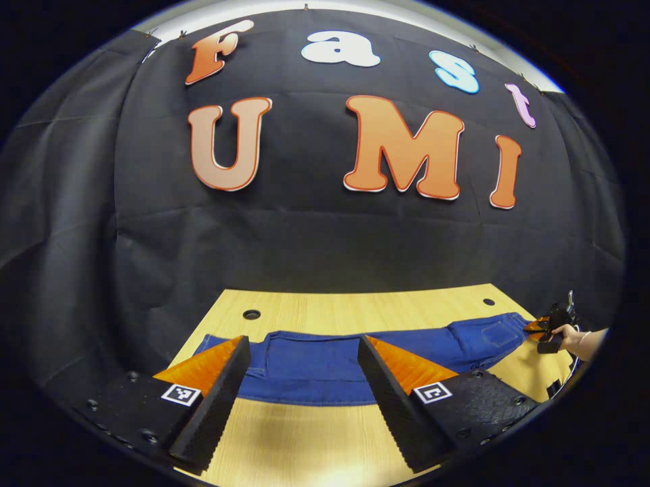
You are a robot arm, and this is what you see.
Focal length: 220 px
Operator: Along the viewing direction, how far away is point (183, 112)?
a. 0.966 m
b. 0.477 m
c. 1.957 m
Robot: b.
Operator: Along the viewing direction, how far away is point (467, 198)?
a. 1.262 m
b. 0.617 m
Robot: b.
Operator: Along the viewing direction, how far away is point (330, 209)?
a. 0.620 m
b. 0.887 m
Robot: a.
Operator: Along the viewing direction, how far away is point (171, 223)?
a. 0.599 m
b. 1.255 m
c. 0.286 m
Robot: a.
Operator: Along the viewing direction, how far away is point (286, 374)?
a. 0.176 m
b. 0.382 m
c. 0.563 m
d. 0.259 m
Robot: b.
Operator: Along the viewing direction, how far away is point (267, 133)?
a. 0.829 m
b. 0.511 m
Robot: b.
